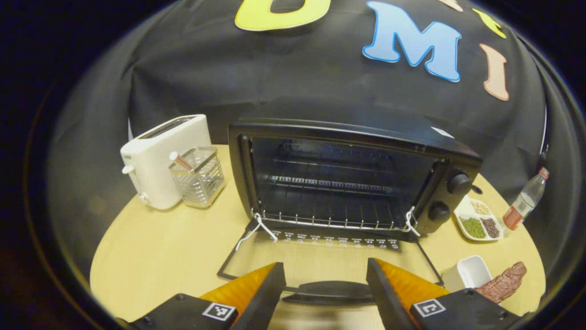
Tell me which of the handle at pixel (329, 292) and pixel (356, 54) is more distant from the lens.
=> pixel (356, 54)
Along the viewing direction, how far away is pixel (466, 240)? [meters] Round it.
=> roughly 0.22 m
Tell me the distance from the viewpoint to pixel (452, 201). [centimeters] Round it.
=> roughly 20 cm
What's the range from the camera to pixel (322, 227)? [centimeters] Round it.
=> roughly 30 cm
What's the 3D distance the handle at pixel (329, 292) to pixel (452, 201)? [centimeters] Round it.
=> roughly 24 cm
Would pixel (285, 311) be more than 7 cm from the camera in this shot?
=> yes
